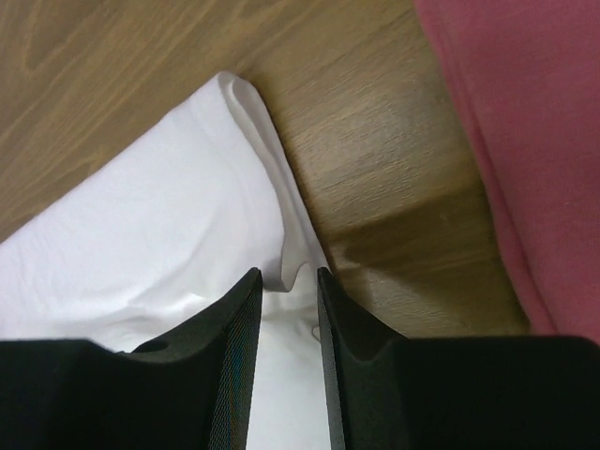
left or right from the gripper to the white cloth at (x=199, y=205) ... left
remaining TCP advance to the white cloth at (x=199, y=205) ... 0.048 m
